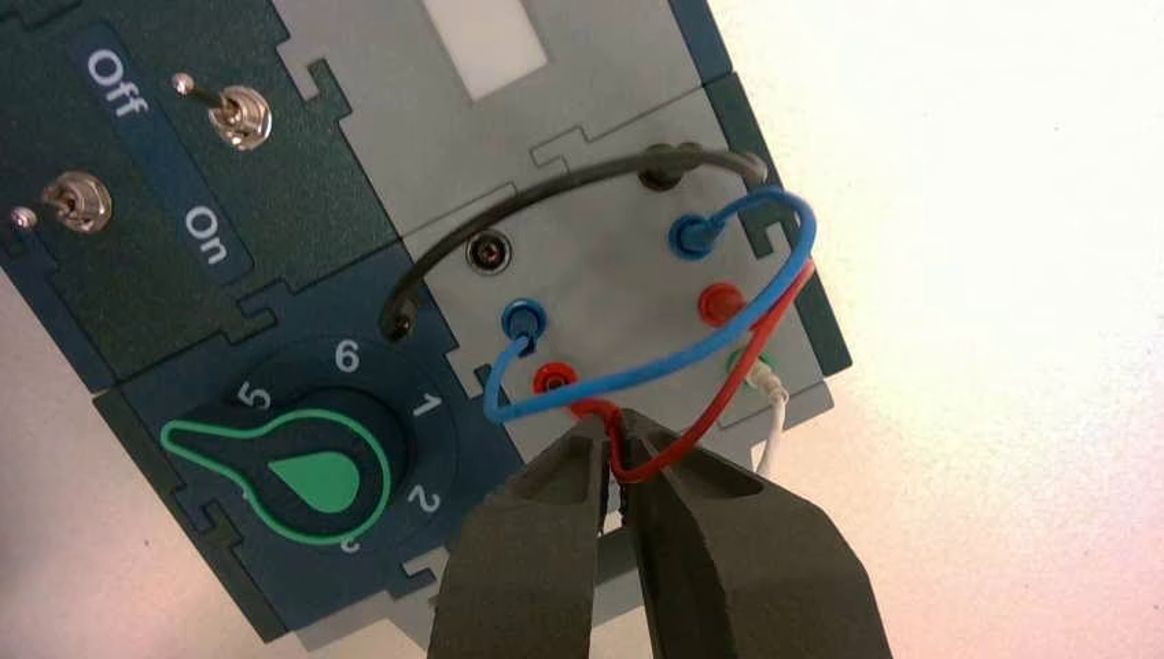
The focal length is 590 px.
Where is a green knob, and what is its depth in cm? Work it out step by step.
Location: (309, 474)
Opposite edges: (272, 419), (283, 536)
Size in the image = √((283 - 272)² + (536 - 419)²) = 118 px
Real size ≈ 3.5 cm
Distance from the camera = focal length · real size / size in the image = 590 · 3.5 / 118 = 17.5 cm
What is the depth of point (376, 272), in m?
0.18
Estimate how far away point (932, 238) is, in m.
0.27
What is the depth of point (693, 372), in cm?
18.7
